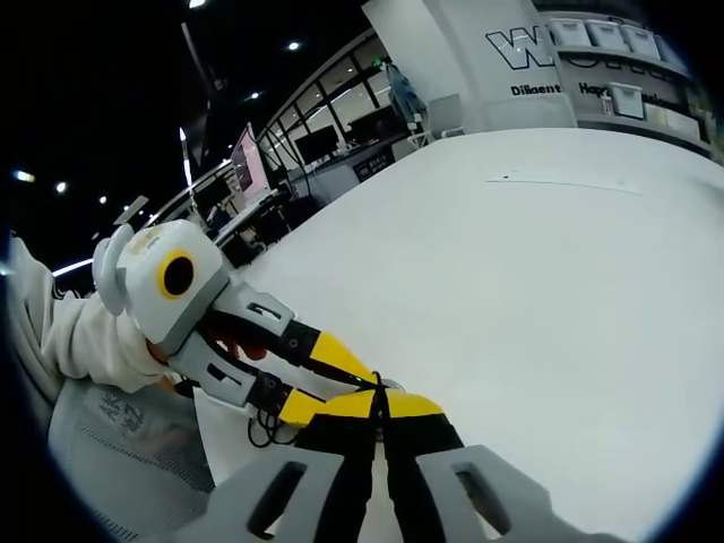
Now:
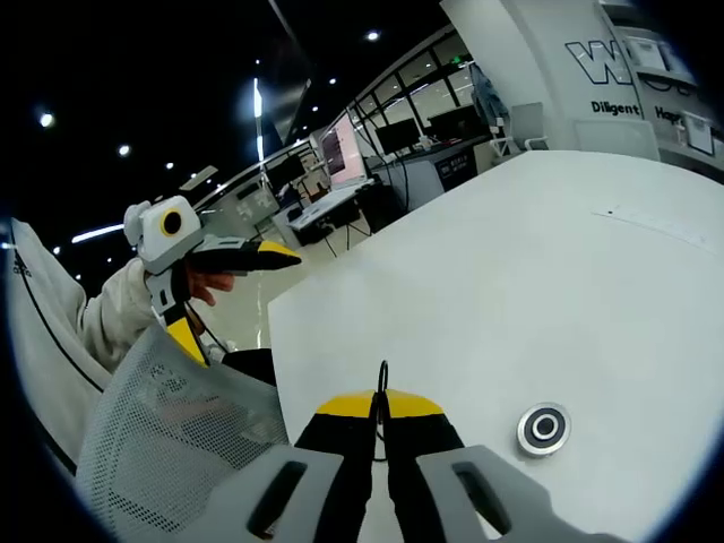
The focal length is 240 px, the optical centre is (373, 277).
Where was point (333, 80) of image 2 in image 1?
[255, 95]
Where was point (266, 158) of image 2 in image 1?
[194, 183]
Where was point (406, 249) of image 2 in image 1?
[301, 250]
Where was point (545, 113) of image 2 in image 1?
[463, 104]
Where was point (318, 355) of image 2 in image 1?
hidden
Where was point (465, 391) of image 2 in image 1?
hidden
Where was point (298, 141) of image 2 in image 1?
[224, 162]
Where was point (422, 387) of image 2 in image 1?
[295, 374]
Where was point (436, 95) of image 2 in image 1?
[357, 99]
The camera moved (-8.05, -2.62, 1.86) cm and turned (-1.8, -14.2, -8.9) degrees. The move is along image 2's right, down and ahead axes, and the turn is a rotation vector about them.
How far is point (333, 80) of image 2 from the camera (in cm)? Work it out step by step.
In image 1: (255, 95)
Lens distortion: too large to triangulate
Depth by eye ≈ 319.5 cm
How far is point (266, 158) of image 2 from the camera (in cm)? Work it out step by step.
In image 1: (194, 183)
Lens distortion: too large to triangulate
Depth by eye ≈ 508.4 cm
